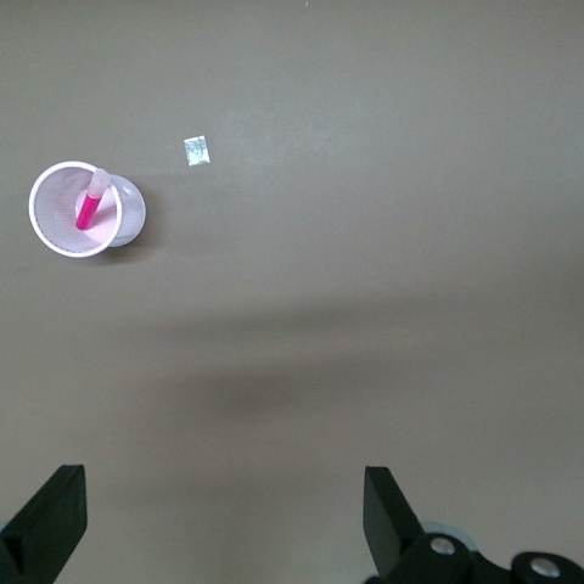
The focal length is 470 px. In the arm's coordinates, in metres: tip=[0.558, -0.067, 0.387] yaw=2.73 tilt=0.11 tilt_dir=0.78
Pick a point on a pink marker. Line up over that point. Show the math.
Pink marker: at (100, 181)
Spot straight below the gripper: (262, 285)
Error right in the picture: about -0.142 m
Error up in the picture: about 0.116 m
Picture right, in the arm's axes = (cos(yaw), sin(yaw)) = (cos(2.73), sin(2.73)) = (-0.916, 0.400)
Picture up, in the arm's axes = (-sin(yaw), cos(yaw)) = (-0.400, -0.916)
Move = error right * picture right + error up * picture up = -0.142 * (-0.916, 0.400) + 0.116 * (-0.400, -0.916) = (0.084, -0.163) m
Target = tip + move = (0.558, -0.067) + (0.084, -0.163) = (0.642, -0.230) m
Distance to move = sqrt(0.084^2 + (-0.163)^2) = 0.183 m
Lined up before the move (within 0.02 m)? 0.183 >= 0.02, so no
